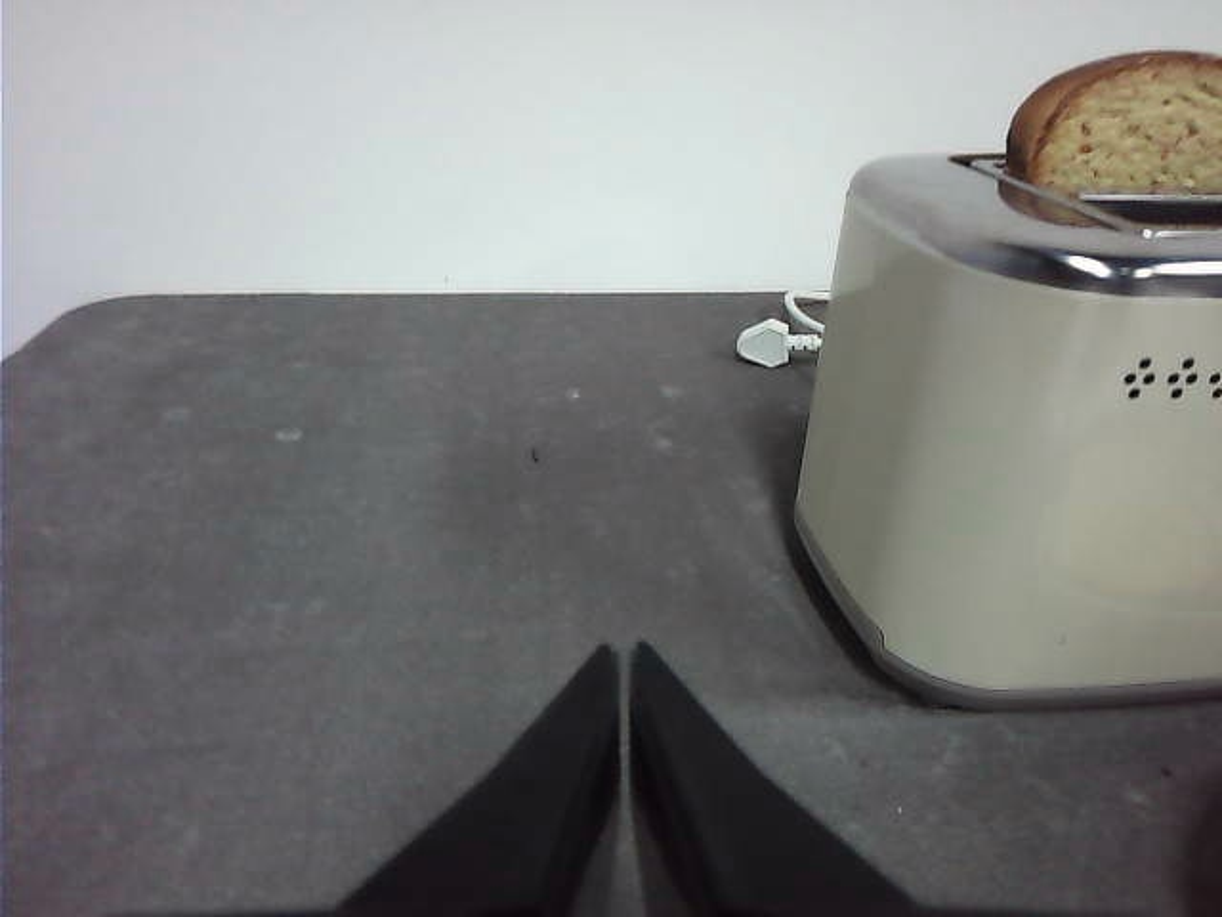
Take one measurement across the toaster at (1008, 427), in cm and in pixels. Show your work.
Physical size ≈ 18.6 cm
Edges: (1008, 184), (1008, 702)
Size in the image = 702 - 184 = 518 px
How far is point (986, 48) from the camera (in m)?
0.708
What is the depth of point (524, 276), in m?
0.748
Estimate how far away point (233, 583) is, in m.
0.395
